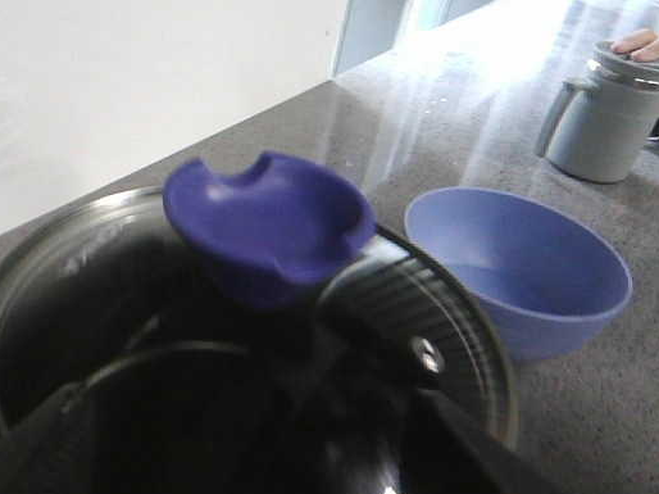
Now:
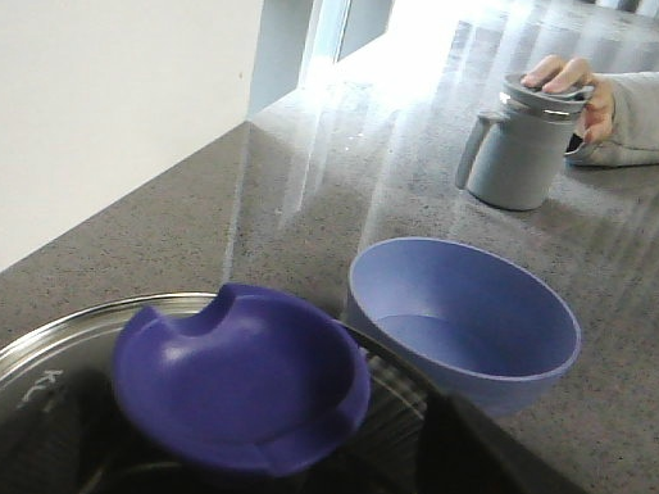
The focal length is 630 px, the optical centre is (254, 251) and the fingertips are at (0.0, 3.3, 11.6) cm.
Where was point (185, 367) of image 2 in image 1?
[223, 206]
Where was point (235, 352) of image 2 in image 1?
[266, 202]
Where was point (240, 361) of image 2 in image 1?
[269, 208]
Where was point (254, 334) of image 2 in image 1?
[284, 192]
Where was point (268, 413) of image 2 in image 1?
[285, 245]
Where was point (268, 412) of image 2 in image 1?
[285, 245]
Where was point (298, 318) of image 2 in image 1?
[322, 182]
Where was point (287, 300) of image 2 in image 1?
[316, 170]
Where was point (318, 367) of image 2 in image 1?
[333, 219]
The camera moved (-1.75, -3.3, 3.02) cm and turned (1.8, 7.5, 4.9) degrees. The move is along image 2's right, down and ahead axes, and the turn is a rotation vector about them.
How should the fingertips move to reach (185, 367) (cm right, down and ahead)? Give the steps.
In image 1: (223, 206)
Lens distortion: small
Without the rotation = (223, 206) rotated by (-1.8, -7.5, -4.9) degrees = (137, 232)
Disparity in y = 232 − 367 = -135 px
Pixels from centre = 232 − 251 = -19 px
Depth = (focal length × move down − pixels from centre × move ahead) / disparity = (630 × (-3.3) − (-19) × 3.02) / (-135) = (-2079 − (-57.38)) / (-135) = -2021.62 / (-135) = 15.0 cm
Right of the camera = (x − centre x) × depth / focal length = (185 − 254) × 15.0 / 630 = -1.6 cm
Down from the camera = (y − centre y) × depth / focal length = (367 − 251) × 15.0 / 630 = 2.8 cm
From the fingertips = (right, down, depth) − fingertips = (-1.6, 2.8, 15.0) − (0.0, 3.3, 11.6) = (-1.6, -0.5, 3.4) cm
Between the fingers? no
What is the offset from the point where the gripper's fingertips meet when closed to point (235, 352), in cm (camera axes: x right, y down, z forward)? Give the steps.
In image 1: (266, 202)
Lens distortion: small
Without the rotation = (266, 202) rotated by (-1.8, -7.5, -4.9) degrees = (180, 224)
Disparity in y = 224 − 352 = -128 px
Pixels from centre = 224 − 251 = -27 px
Depth = (focal length × move down − pixels from centre × move ahead) / disparity = (630 × (-3.3) − (-27) × 3.02) / (-128) = (-2079 − (-81.54)) / (-128) = -1997.46 / (-128) = 15.6 cm
Right of the camera = (x − centre x) × depth / focal length = (235 − 254) × 15.6 / 630 = -0.5 cm
Down from the camera = (y − centre y) × depth / focal length = (352 − 251) × 15.6 / 630 = 2.5 cm
From the fingertips = (right, down, depth) − fingertips = (-0.5, 2.5, 15.6) − (0.0, 3.3, 11.6) = (-0.5, -0.8, 4.0) cm
Between the fingers? no
